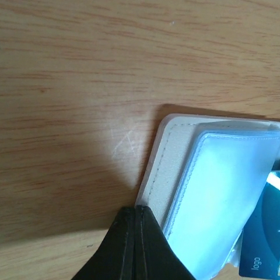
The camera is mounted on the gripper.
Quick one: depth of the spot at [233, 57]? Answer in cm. 8.2
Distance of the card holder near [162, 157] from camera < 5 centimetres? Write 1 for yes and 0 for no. 0
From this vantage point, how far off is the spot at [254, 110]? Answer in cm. 10.0
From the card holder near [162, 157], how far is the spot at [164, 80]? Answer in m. 0.028
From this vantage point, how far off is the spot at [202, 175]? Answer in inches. 3.8
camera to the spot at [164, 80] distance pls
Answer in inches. 2.9
